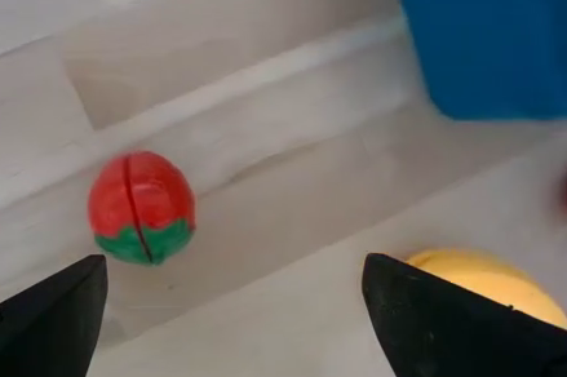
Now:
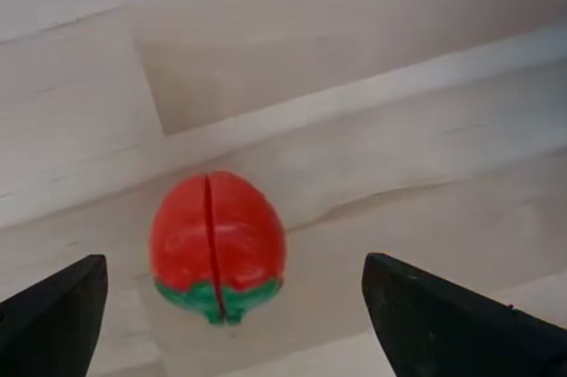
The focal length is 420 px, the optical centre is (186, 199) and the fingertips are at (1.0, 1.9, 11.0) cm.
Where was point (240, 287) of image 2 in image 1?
[155, 226]
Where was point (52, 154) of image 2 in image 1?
[7, 155]
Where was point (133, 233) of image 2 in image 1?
[79, 209]
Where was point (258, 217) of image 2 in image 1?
[168, 179]
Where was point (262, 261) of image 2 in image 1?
[172, 208]
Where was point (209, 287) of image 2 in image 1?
[134, 232]
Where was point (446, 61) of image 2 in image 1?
[306, 48]
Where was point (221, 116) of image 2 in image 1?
[138, 111]
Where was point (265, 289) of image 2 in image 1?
[177, 228]
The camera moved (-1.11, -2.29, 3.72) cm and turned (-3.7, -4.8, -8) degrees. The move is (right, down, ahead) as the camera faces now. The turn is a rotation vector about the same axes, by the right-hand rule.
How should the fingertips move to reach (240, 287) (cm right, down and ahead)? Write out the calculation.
Match in image 1: (155, 226)
Lens distortion: small
With the camera's turn undone = (155, 226) rotated by (3.7, 4.8, 8) degrees = (189, 197)
Parallax in y = 197 − 287 = -90 px
Pixels from centre = 197 − 199 = -2 px
Depth = (focal length × move down − pixels from centre × move ahead) / parallax = (420 × (-2.29) − (-2) × 3.72) / (-90) = (-961.8 − (-7.44)) / (-90) = -954.36 / (-90) = 10.6 cm
Right of the camera = (x − centre x) × depth / focal length = (240 − 186) × 10.6 / 420 = 1.4 cm
Down from the camera = (y − centre y) × depth / focal length = (287 − 199) × 10.6 / 420 = 2.2 cm
From the fingertips = (right, down, depth) − fingertips = (1.4, 2.2, 10.6) − (1.0, 1.9, 11.0) = (0.4, 0.3, -0.4) cm
If I closed now, would that point be between the fingertips? yes
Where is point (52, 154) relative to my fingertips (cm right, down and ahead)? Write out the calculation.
Match in image 1: (7, 155)
Lens distortion: small
With the camera's turn undone = (7, 155) rotated by (3.7, 4.8, 8) degrees = (55, 108)
Parallax in y = 108 − 154 = -46 px
Pixels from centre = 108 − 199 = -91 px
Depth = (focal length × move down − pixels from centre × move ahead) / parallax = (420 × (-2.29) − (-91) × 3.72) / (-46) = (-961.8 − (-338.52)) / (-46) = -623.28 / (-46) = 13.5 cm
Right of the camera = (x − centre x) × depth / focal length = (52 − 186) × 13.5 / 420 = -4.3 cm
Down from the camera = (y − centre y) × depth / focal length = (154 − 199) × 13.5 / 420 = -1.4 cm
From the fingertips = (right, down, depth) − fingertips = (-4.3, -1.4, 13.5) − (1.0, 1.9, 11.0) = (-5.3, -3.3, 2.5) cm
If I closed now, would that point be between the fingertips? no
